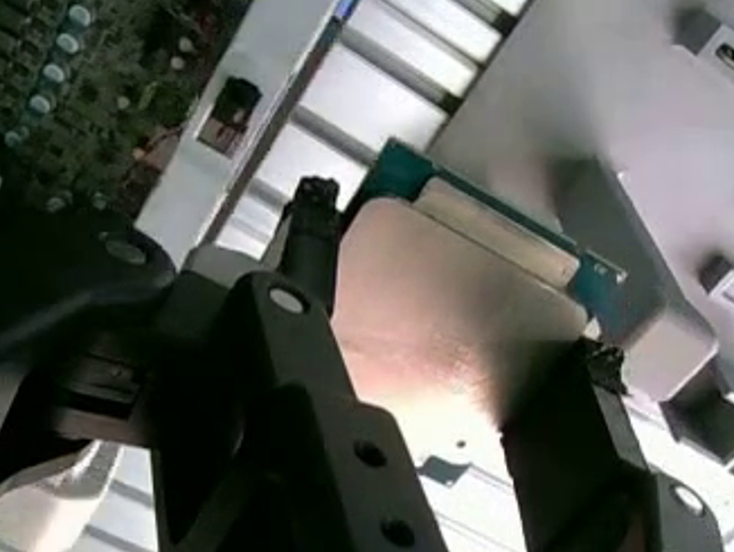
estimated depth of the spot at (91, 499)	288 millimeters
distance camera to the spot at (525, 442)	148 millimeters
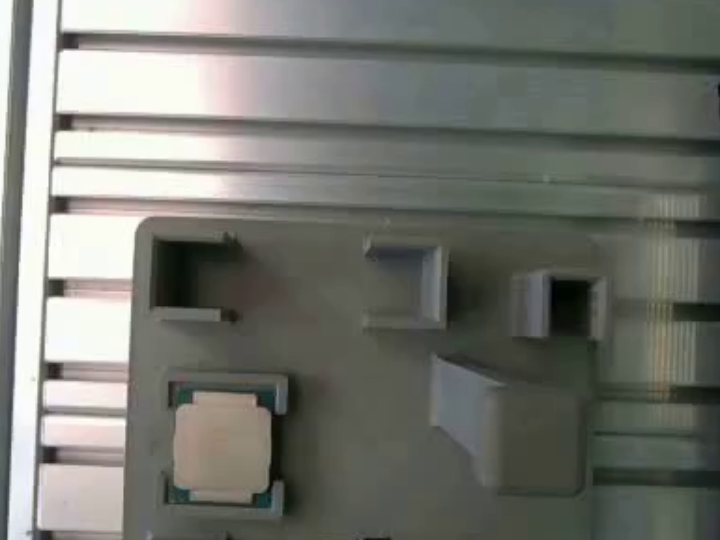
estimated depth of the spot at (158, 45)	356 millimeters
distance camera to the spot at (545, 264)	355 millimeters
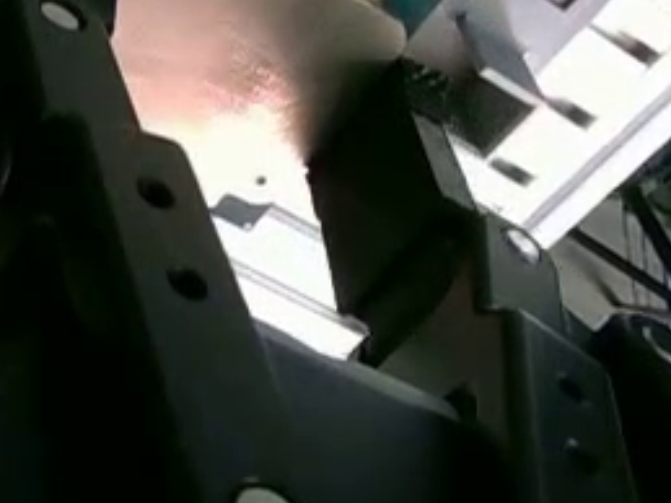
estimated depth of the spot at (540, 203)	520 millimeters
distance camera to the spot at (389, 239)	136 millimeters
